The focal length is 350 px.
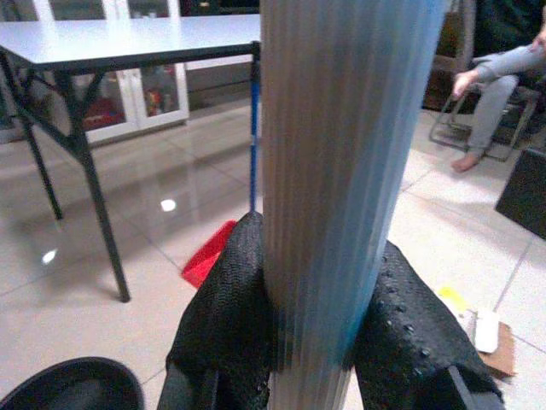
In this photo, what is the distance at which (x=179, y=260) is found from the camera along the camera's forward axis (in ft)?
3.981

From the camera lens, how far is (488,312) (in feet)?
3.355

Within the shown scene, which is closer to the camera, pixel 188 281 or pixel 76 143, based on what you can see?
pixel 76 143

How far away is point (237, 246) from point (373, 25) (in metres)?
0.050

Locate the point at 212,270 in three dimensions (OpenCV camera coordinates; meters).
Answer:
(-0.013, 0.014, 0.074)

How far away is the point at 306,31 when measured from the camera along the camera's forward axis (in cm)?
3.9

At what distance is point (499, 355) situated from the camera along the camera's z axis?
0.920 metres

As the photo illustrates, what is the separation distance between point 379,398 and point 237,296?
1.27 inches

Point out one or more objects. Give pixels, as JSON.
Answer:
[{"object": "handle", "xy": [341, 171]}]

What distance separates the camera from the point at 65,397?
2.250 feet

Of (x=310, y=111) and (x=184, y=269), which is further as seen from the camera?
(x=184, y=269)

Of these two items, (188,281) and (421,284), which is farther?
(188,281)

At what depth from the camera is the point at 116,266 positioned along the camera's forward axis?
966 millimetres

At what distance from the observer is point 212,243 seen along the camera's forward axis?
3.927 ft

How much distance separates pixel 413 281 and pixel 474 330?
1.118 metres

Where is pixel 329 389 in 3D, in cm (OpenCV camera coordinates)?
(1.2, 4.1, 7.7)

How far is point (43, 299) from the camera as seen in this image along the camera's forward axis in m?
1.039

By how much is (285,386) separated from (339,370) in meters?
0.014
